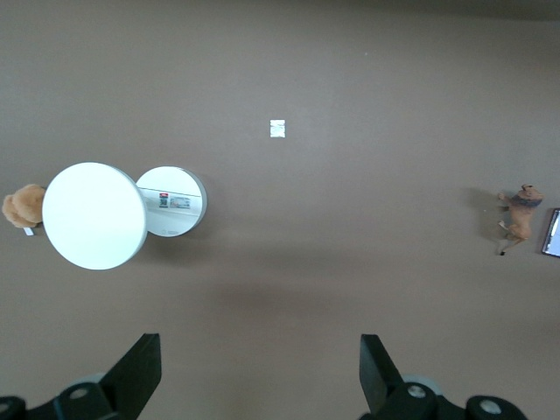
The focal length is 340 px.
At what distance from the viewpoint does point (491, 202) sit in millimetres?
599

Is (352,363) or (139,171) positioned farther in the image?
(352,363)

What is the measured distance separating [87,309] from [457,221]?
0.691 meters

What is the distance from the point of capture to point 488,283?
2.017ft

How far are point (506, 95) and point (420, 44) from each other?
0.174m

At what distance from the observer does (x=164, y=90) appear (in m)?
0.577

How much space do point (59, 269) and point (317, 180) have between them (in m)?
0.494

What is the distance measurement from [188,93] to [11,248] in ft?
1.399

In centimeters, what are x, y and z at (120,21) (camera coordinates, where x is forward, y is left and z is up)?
(56.4, 27.3, 32.3)

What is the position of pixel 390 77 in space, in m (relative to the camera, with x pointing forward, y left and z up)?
(0.575, -0.184, 0.232)

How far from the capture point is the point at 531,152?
589 millimetres

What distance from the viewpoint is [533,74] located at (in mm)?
574

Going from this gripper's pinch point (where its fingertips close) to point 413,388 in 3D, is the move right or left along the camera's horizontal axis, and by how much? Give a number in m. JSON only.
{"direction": "right", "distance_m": 0.051}

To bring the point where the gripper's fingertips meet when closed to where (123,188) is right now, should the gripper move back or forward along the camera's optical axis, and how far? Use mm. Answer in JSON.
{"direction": "forward", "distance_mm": 194}

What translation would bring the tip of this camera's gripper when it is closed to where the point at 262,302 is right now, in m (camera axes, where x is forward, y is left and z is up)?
(0.454, 0.026, -0.099)

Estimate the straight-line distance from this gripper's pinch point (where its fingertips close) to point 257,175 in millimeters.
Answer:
450

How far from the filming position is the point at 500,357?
2.068 ft

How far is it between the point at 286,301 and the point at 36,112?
55.0 cm

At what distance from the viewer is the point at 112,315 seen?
2.038 ft

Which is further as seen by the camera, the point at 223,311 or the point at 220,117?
the point at 223,311

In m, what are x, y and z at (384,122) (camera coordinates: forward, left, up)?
(0.583, -0.176, 0.158)

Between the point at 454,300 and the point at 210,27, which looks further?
the point at 454,300

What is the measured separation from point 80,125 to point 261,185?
12.98 inches

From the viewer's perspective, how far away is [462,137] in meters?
0.586

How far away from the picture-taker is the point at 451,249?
608mm
